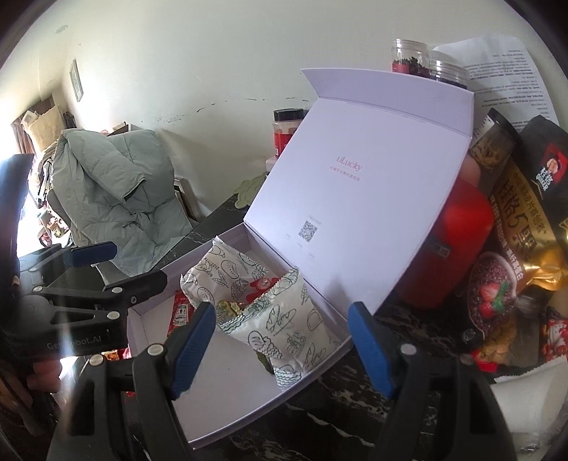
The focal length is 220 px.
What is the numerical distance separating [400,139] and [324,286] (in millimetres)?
176

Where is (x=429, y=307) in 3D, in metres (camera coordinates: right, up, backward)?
(0.196, -0.100, -0.239)

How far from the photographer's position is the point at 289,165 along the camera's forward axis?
0.291 meters

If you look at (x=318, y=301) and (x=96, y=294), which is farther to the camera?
(x=318, y=301)

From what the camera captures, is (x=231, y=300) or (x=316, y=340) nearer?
(x=316, y=340)

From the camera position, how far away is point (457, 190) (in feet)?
0.566

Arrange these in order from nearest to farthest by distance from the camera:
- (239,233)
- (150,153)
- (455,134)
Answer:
(455,134) → (239,233) → (150,153)

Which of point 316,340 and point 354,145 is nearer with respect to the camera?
point 316,340

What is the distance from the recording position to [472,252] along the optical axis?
16.7 cm

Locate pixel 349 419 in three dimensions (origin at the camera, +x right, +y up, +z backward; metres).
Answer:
(0.070, -0.195, -0.162)

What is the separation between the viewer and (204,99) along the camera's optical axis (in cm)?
52.4

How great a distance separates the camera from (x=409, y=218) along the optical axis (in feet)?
0.586

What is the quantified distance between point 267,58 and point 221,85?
16.1 cm

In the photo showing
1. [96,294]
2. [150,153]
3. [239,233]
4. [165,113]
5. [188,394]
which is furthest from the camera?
[150,153]

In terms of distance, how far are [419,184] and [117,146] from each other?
0.932m

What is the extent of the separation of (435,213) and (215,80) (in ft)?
1.875

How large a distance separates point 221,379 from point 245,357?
0.041 meters

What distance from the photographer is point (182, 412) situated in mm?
174

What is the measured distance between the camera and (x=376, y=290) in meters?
0.184

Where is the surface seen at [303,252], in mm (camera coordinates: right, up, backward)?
(22, -24, -246)

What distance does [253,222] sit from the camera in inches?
12.28

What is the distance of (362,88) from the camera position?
0.212 metres

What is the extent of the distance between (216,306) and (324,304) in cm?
12.1
